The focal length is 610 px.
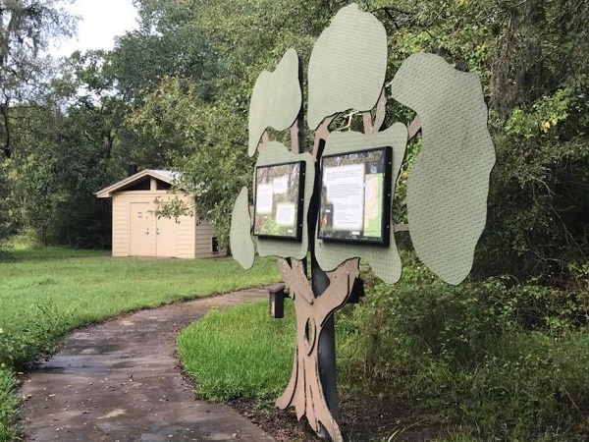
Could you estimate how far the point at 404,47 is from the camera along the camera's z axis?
591 centimetres

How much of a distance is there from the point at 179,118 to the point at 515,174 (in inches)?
235

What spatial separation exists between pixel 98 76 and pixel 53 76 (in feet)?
22.5

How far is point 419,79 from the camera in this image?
11.7 feet

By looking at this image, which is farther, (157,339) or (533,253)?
(157,339)

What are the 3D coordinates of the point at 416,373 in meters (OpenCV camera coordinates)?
(1.15, 1.43, 5.76)

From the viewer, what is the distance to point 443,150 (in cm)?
336

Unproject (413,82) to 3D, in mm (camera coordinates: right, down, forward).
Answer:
(697, -807, 3596)

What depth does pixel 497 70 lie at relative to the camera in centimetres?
539

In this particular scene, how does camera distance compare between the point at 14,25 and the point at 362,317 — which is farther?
the point at 14,25

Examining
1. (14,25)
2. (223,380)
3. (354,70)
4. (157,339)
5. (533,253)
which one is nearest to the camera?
(354,70)

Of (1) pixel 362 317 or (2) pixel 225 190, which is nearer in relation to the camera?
(1) pixel 362 317

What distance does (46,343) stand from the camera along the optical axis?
703 cm

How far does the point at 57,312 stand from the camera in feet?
29.0

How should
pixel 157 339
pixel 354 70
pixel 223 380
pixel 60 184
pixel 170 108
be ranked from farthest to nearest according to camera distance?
pixel 60 184
pixel 170 108
pixel 157 339
pixel 223 380
pixel 354 70

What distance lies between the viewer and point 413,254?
596cm

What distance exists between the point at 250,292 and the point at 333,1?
22.9 feet

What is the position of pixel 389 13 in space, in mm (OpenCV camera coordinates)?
(1100, -2411, 7141)

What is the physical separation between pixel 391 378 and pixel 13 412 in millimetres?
3296

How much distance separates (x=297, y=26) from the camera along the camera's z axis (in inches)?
356

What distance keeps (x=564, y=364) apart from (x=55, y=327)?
5.83 metres

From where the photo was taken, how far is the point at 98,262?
20.6 m

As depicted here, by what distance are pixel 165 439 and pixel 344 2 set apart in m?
6.40
